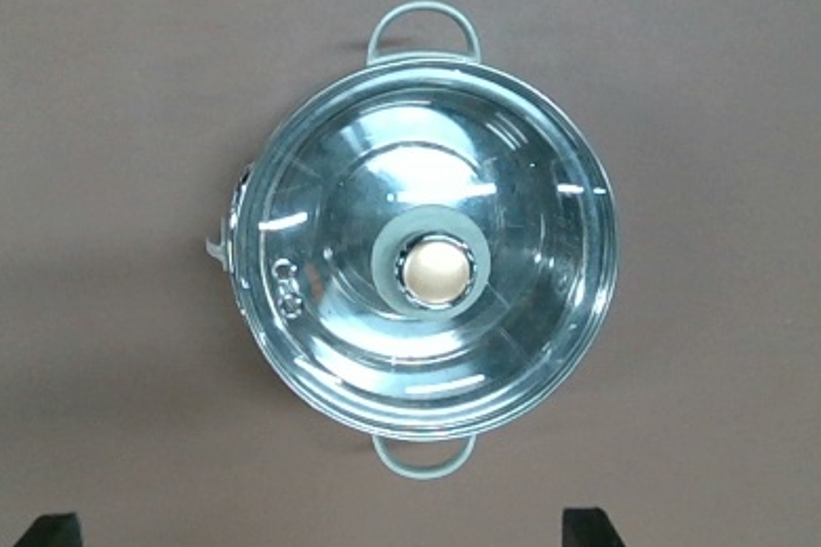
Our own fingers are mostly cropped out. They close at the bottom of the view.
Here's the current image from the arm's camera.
Does the direction the gripper faces take it within 1in of the lidded pot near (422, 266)? nope
Would the lidded pot remain out ahead of the end effector after it moves 30in forward? nope
